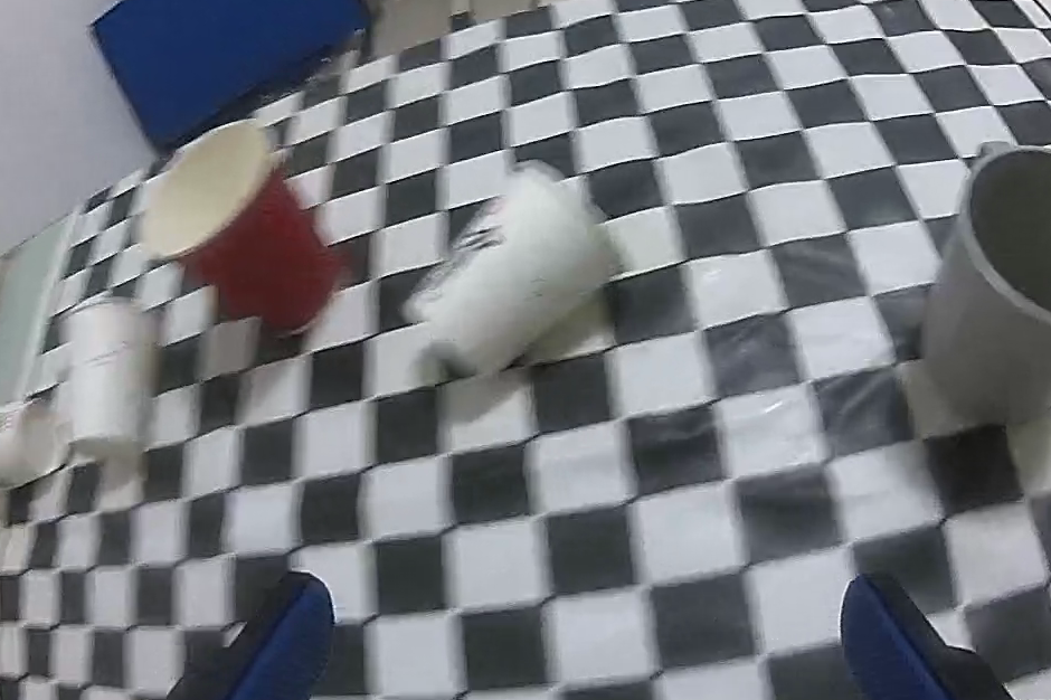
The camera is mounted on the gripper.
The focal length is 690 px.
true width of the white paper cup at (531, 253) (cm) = 5.9
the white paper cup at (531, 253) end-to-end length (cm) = 9.3
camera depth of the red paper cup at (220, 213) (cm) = 28.7
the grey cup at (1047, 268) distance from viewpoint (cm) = 24.5
